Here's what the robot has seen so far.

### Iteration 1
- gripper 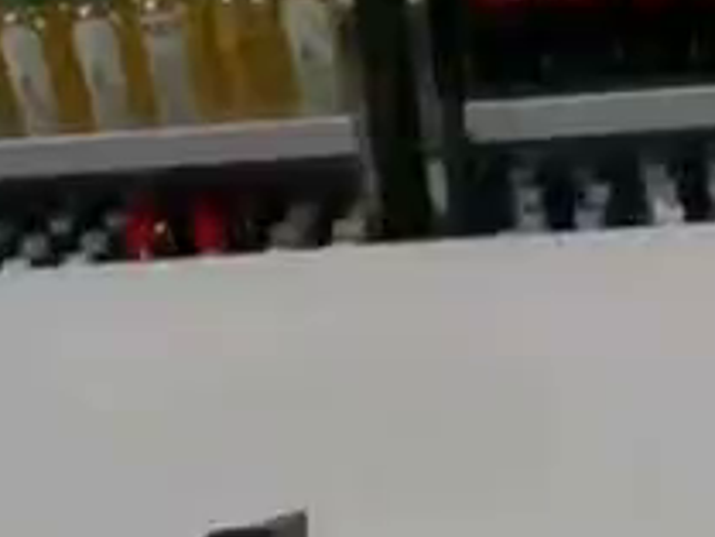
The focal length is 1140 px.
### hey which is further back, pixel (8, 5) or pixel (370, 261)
pixel (8, 5)

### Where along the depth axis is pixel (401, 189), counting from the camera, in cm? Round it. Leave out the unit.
107

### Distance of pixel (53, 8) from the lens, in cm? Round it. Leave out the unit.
120


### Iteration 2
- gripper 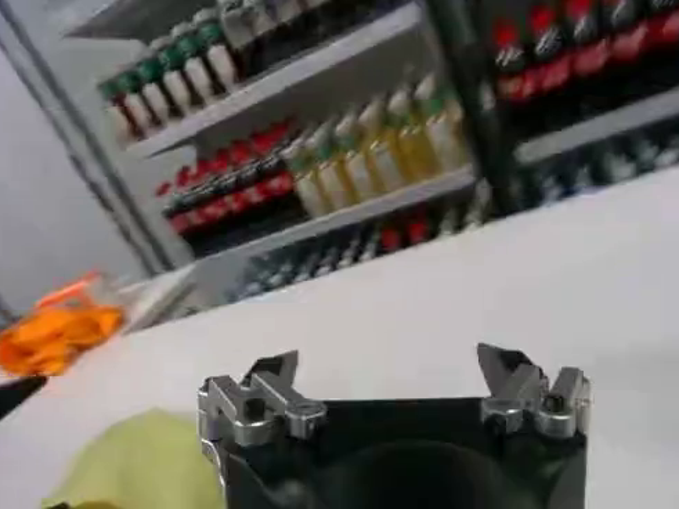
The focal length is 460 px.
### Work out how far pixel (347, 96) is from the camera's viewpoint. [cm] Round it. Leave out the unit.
136

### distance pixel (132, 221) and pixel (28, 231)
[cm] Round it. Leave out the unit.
64

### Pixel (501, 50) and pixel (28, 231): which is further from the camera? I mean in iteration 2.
pixel (28, 231)

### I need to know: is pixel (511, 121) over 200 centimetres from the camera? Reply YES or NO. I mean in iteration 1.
NO

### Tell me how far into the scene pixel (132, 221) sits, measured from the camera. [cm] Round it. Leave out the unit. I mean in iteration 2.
221

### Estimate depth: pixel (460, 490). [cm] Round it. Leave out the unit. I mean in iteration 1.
43

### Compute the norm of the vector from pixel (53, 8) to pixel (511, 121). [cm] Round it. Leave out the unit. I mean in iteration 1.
48

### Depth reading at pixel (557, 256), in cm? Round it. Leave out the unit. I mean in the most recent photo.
43

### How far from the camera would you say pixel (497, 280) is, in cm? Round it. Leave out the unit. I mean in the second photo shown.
45

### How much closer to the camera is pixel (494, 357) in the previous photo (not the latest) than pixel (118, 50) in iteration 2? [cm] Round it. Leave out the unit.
130

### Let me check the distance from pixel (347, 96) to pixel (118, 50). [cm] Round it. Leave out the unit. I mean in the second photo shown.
103

